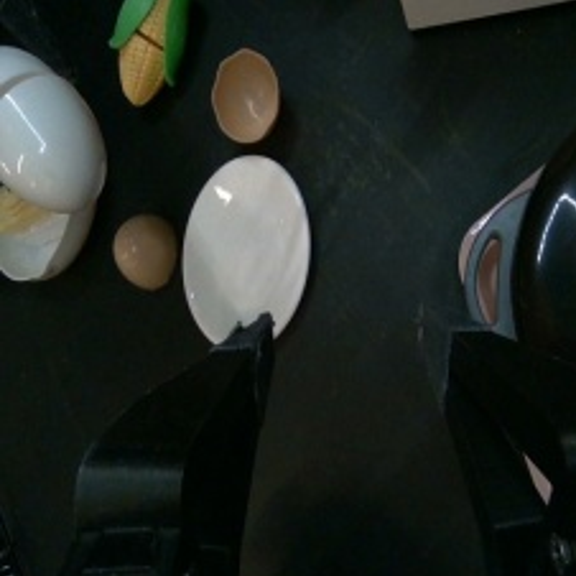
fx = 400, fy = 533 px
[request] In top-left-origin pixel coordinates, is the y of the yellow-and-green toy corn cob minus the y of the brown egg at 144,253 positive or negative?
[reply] Negative
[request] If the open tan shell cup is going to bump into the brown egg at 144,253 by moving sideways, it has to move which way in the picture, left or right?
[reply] Left
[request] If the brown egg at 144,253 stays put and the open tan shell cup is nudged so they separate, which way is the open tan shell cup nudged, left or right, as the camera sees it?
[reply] Right
